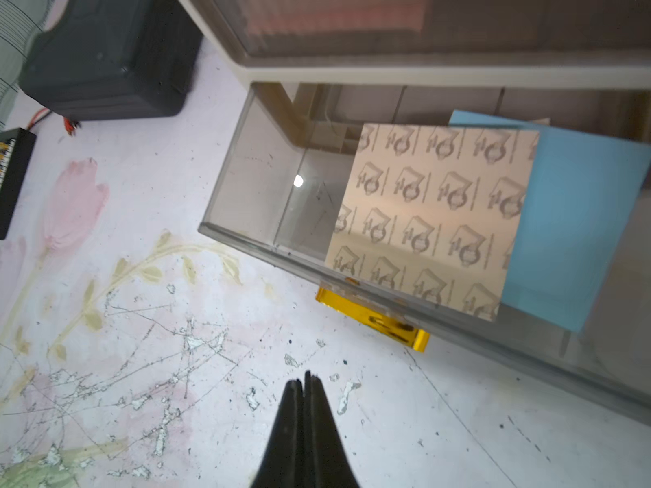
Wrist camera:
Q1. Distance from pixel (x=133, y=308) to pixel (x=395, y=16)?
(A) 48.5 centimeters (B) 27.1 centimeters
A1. (B) 27.1 centimeters

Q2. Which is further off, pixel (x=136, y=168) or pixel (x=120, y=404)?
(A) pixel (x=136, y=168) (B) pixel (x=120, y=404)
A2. (A) pixel (x=136, y=168)

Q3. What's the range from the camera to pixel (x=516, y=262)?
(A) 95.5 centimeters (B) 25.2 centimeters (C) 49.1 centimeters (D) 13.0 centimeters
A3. (D) 13.0 centimeters

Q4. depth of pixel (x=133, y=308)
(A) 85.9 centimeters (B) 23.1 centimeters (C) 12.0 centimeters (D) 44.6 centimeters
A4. (B) 23.1 centimeters

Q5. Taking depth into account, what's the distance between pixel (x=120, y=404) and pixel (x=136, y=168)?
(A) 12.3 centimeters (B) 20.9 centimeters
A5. (B) 20.9 centimeters

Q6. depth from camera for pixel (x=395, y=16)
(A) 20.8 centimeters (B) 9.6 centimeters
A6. (B) 9.6 centimeters

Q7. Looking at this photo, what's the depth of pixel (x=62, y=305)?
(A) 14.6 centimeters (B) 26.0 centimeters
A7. (B) 26.0 centimeters

